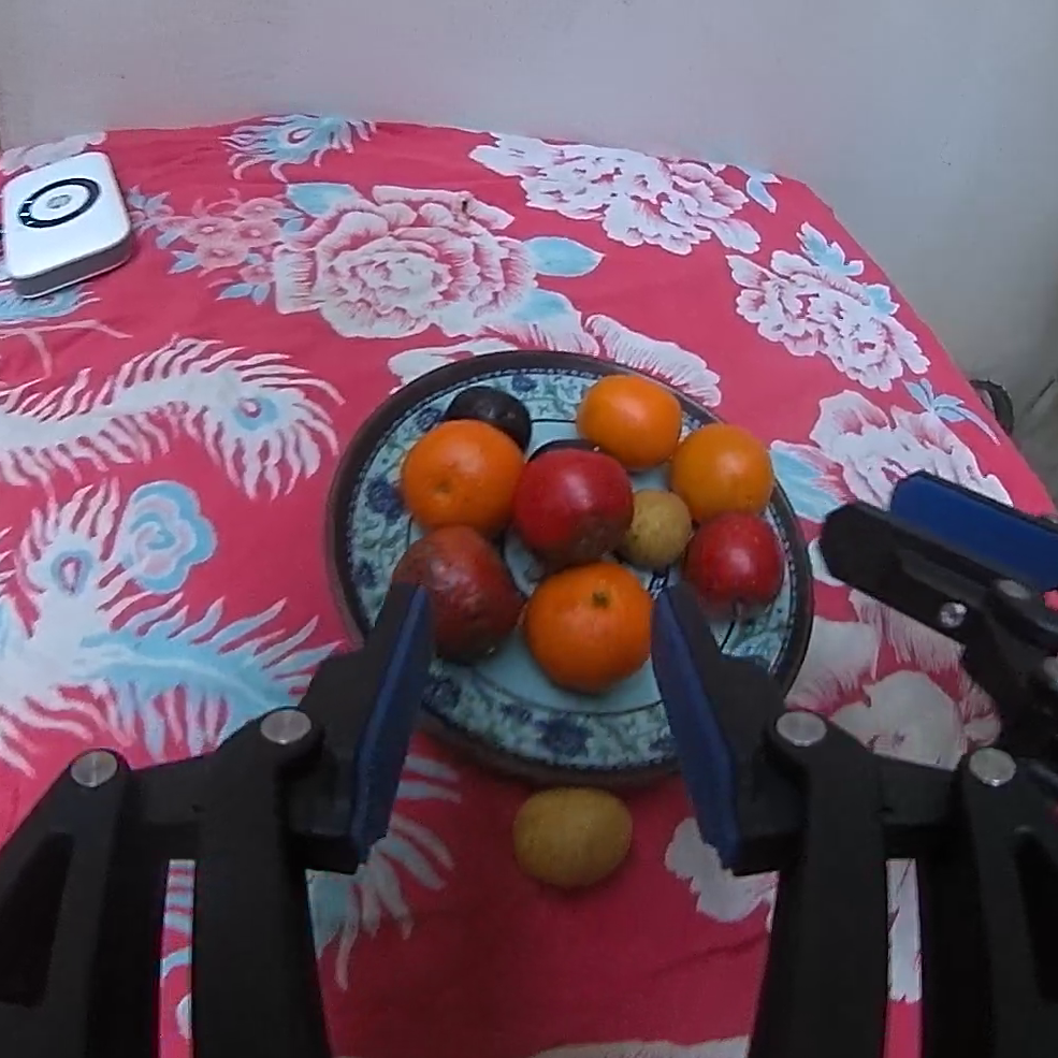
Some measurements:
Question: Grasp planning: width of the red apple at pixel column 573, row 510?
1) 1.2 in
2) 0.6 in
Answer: 1)

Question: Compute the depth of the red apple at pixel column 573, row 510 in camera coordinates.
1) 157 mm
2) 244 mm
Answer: 1)

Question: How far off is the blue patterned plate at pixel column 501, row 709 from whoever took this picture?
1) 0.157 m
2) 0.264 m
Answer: 1)

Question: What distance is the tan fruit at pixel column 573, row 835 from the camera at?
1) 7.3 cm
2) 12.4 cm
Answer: 2)

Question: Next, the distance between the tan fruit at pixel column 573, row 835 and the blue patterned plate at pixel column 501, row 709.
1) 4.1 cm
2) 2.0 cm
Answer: 1)

